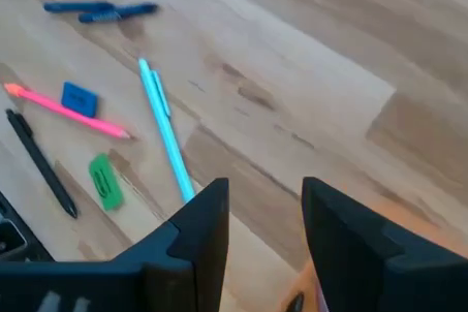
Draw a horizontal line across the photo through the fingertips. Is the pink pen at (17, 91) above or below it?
above
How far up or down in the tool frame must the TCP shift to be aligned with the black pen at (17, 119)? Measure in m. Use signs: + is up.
-0.053
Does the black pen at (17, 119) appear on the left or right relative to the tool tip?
left
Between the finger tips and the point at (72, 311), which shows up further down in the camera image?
the point at (72, 311)
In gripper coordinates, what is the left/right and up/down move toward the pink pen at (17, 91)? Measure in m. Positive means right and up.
(-0.242, -0.024)
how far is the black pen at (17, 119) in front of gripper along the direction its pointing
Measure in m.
0.237
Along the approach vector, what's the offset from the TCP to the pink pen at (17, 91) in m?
0.242
